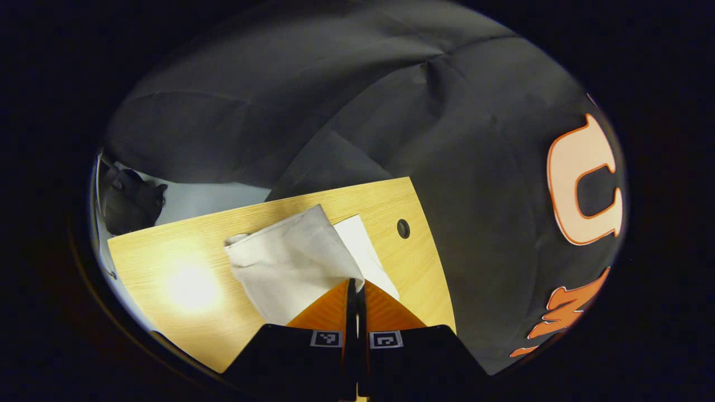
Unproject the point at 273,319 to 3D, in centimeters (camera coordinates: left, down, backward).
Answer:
(12.5, 19.0, -19.0)

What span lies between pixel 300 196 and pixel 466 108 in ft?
1.444

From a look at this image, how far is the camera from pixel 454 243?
49.8 centimetres

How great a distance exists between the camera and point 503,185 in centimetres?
33.5

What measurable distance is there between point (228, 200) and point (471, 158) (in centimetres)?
96.1

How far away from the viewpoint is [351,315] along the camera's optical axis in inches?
3.35

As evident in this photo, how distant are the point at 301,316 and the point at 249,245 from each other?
0.594ft

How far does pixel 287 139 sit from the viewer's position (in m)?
0.494

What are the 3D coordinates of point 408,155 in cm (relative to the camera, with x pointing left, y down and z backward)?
(-14.6, -16.9, -49.1)

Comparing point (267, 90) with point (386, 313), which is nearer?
point (386, 313)

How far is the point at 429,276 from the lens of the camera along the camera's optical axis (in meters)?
0.502

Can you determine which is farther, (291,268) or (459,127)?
(459,127)

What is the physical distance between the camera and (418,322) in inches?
2.89

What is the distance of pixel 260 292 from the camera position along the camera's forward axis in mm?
199

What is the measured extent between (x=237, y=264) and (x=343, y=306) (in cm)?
19.8

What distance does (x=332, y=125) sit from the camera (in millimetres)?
470

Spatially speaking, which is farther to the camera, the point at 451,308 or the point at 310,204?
the point at 451,308
